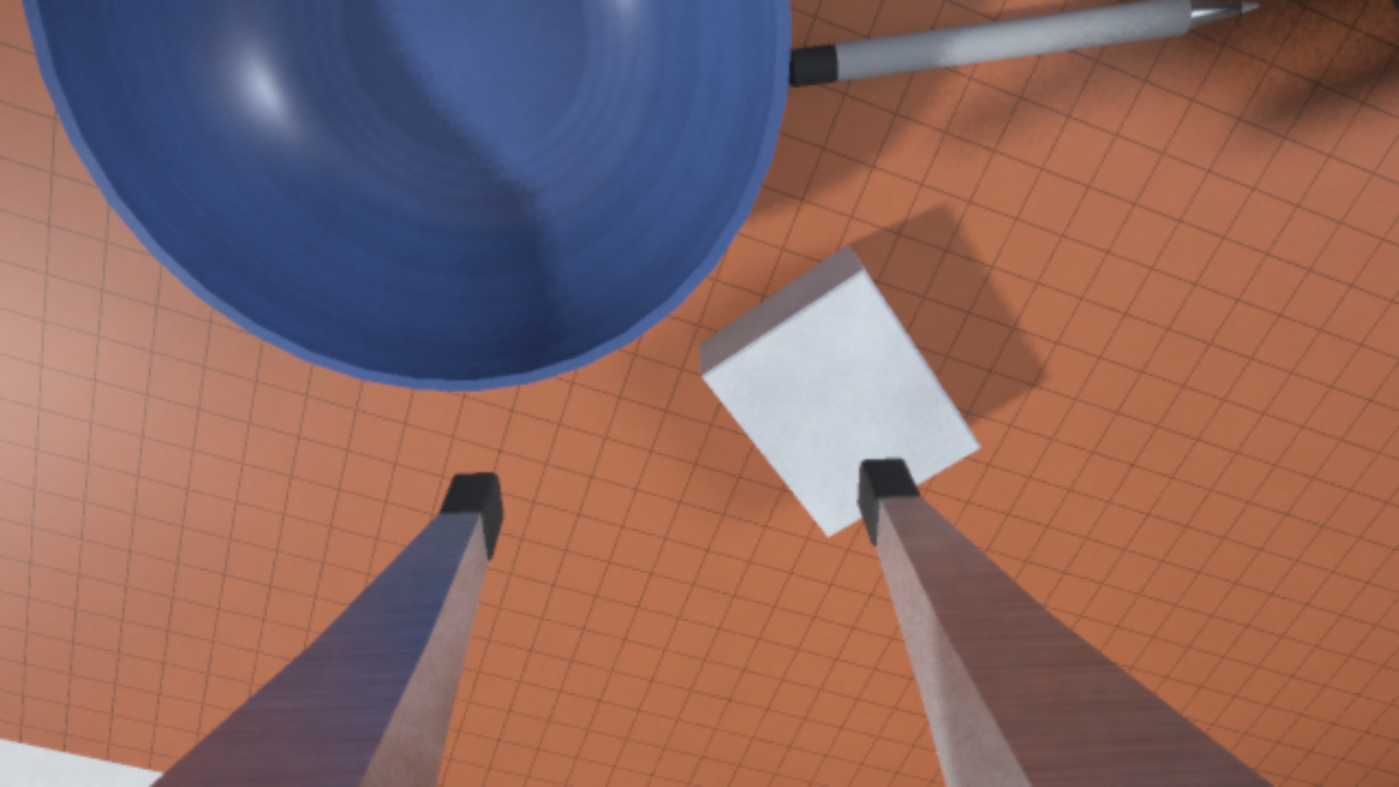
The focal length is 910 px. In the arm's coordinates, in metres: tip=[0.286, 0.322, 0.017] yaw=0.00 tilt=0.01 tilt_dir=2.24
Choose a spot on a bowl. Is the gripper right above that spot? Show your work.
Bowl: at (427, 165)
Going straight down, the gripper lands at: (676, 306)
Gap right in the picture ≈ -0.067 m
Gap up in the picture ≈ 0.045 m
Picture right, in the arm's axes = (cos(yaw), sin(yaw)) = (cos(0.00), sin(0.00)) = (1.000, 0.000)
Picture up, in the arm's axes = (-sin(yaw), cos(yaw)) = (0.000, 1.000)
Move = gap right × picture right + gap up × picture up = -0.067 × (1.000, 0.000) + 0.045 × (0.000, 1.000) = (-0.067, 0.045) m
Goal = tip + move = (0.286, 0.322) + (-0.067, 0.045) = (0.219, 0.367) m
Length of the move = √((-0.067)² + 0.045²) = 0.081 m
Lined up (within 0.02 m)? 0.081 ≥ 0.02, so no
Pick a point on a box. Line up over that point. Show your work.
Box: at (833, 388)
Going straight down, the gripper lands at: (676, 306)
Gap right in the picture ≈ 0.044 m
Gap up in the picture ≈ -0.016 m
Picture right, in the arm's axes = (cos(yaw), sin(yaw)) = (cos(0.00), sin(0.00)) = (1.000, 0.000)
Picture up, in the arm's axes = (-sin(yaw), cos(yaw)) = (0.000, 1.000)
Move = gap right × picture right + gap up × picture up = 0.044 × (1.000, 0.000) + (-0.016) × (0.000, 1.000) = (0.044, -0.016) m
Goal = tip + move = (0.286, 0.322) + (0.044, -0.016) = (0.330, 0.306) m
Length of the move = √(0.044² + (-0.016)²) = 0.047 m
Lined up before moving (within 0.02 m)? 0.047 ≥ 0.02, so no
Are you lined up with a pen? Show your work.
Pen: at (1004, 40)
Going straight down, the gripper lands at: (676, 306)
Gap right in the picture ≈ 0.086 m
Gap up in the picture ≈ 0.074 m
Picture right, in the arm's axes = (cos(yaw), sin(yaw)) = (cos(0.00), sin(0.00)) = (1.000, 0.000)
Picture up, in the arm's axes = (-sin(yaw), cos(yaw)) = (0.000, 1.000)
Move = gap right × picture right + gap up × picture up = 0.086 × (1.000, 0.000) + 0.074 × (0.000, 1.000) = (0.086, 0.074) m
Goal = tip + move = (0.286, 0.322) + (0.086, 0.074) = (0.372, 0.396) m
Length of the move = √(0.086² + 0.074²) = 0.113 m
Lined up (within 0.02 m)? 0.113 ≥ 0.02, so no
